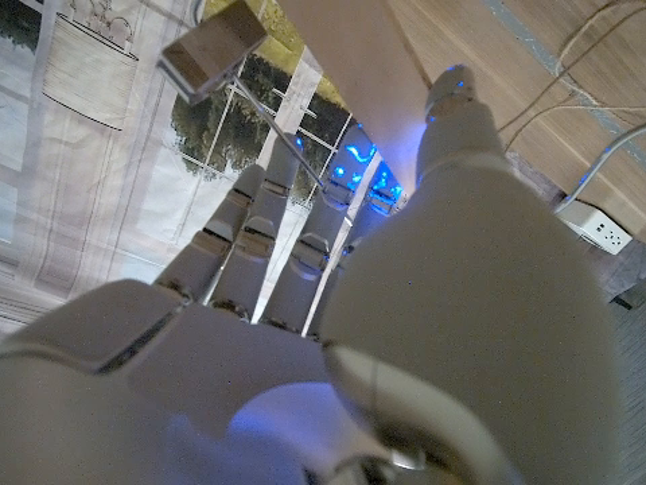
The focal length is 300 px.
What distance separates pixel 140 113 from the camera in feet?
1.55

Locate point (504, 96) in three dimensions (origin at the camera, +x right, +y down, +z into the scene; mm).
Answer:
(239, -180, 426)

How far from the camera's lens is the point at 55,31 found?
0.41 m

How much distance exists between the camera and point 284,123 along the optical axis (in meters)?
0.52

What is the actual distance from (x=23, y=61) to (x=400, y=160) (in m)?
0.59

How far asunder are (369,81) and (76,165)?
57.3cm

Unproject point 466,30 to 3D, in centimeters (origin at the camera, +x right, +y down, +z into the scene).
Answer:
(14.8, -20.4, 33.2)

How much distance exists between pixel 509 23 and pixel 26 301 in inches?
33.70

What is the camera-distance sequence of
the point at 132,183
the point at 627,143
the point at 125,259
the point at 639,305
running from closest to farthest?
the point at 627,143 < the point at 132,183 < the point at 125,259 < the point at 639,305

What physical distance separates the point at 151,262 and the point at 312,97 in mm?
422

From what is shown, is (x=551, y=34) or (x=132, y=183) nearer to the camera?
(x=551, y=34)

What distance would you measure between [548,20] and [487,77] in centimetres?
15.5

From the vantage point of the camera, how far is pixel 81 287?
1.859 ft

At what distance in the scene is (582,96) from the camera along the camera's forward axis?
0.32m

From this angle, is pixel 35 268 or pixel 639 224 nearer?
pixel 35 268

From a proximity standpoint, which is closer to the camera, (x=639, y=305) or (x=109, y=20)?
(x=109, y=20)

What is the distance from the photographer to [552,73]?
1.026ft

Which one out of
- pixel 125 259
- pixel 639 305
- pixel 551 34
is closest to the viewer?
pixel 551 34

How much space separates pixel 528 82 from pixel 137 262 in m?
0.66

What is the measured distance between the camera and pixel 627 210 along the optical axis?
56.6cm

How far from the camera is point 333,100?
523 mm

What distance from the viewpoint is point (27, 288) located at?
0.55 m

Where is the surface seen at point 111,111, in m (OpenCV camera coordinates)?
(-0.340, -0.194, 0.462)
